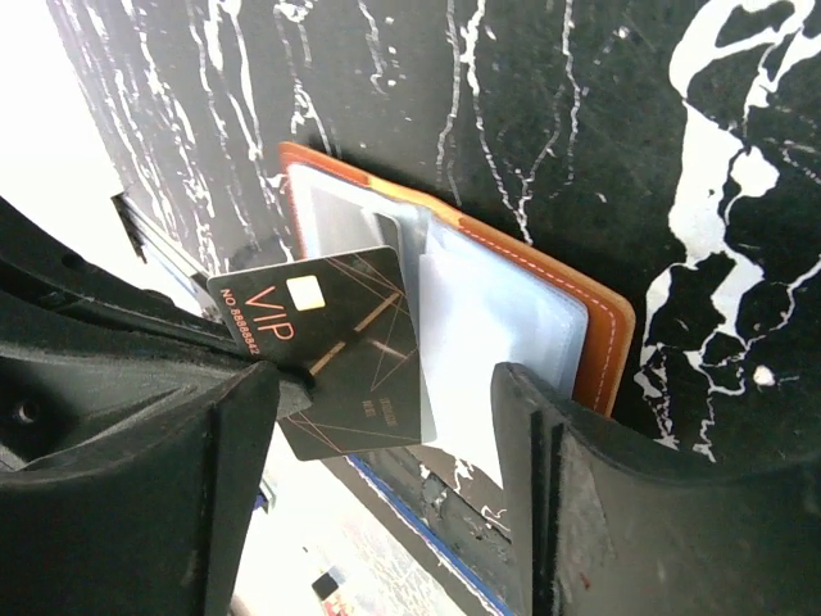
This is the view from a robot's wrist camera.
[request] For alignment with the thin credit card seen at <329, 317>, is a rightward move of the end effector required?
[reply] no
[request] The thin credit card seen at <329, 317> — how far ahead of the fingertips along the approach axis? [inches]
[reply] 0.4 in
